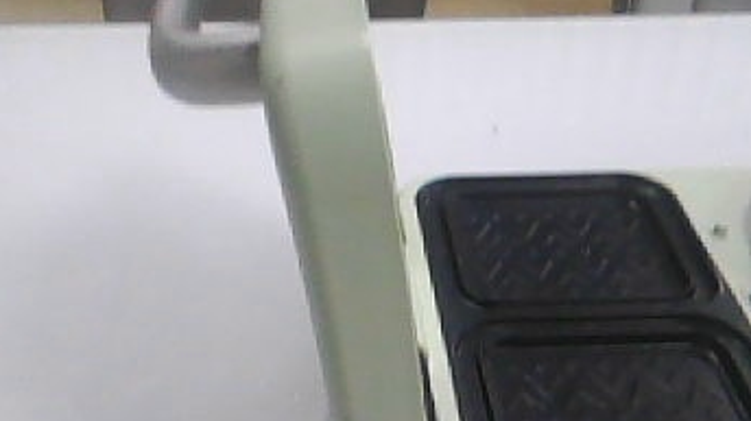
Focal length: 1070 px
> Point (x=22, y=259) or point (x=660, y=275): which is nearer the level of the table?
point (x=22, y=259)
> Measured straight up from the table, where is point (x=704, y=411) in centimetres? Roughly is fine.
5
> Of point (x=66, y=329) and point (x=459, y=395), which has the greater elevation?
point (x=459, y=395)
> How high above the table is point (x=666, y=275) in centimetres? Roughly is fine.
6
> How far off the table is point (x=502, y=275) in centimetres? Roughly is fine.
6
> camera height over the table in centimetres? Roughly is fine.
36
